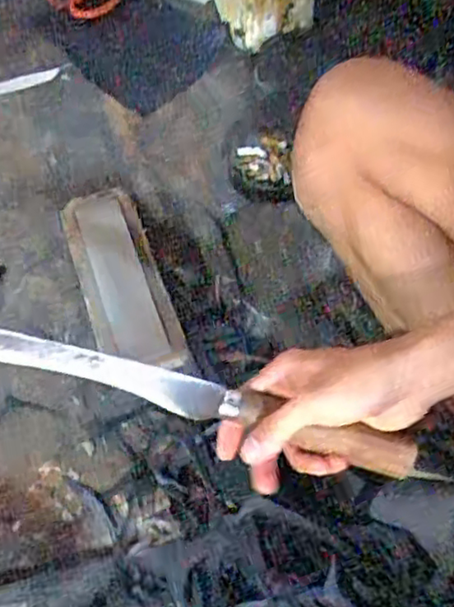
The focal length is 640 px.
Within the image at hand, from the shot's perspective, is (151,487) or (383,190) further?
(151,487)

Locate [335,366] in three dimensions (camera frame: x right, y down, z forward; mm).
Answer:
(71, 42, 428)

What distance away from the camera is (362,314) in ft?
2.351

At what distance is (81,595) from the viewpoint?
1.903 ft

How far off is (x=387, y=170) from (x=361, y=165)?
0.020 metres

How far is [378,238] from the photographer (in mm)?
523

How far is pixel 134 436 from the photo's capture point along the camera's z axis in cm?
63.5

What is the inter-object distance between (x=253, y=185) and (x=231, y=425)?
39.3 cm

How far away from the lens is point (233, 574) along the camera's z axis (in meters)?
0.560

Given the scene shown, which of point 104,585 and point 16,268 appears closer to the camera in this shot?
point 104,585

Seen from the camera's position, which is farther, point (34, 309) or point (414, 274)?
point (34, 309)

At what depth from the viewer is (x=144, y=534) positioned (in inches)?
23.78

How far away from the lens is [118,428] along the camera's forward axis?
640 mm

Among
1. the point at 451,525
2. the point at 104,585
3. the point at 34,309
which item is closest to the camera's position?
the point at 451,525

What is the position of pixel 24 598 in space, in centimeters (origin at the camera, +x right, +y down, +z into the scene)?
(-19.1, 27.9, 57.7)

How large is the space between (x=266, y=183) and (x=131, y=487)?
38.6cm

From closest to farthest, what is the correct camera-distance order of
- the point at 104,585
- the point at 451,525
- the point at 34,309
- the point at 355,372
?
1. the point at 355,372
2. the point at 451,525
3. the point at 104,585
4. the point at 34,309

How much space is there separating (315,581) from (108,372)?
0.843 ft

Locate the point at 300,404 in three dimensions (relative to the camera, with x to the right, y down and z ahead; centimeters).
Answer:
(4.7, 6.7, 42.1)

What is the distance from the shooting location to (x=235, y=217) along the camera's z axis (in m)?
0.749

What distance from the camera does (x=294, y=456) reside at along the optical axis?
45.2cm

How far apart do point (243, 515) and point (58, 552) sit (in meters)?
0.185

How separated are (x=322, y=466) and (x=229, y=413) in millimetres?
74
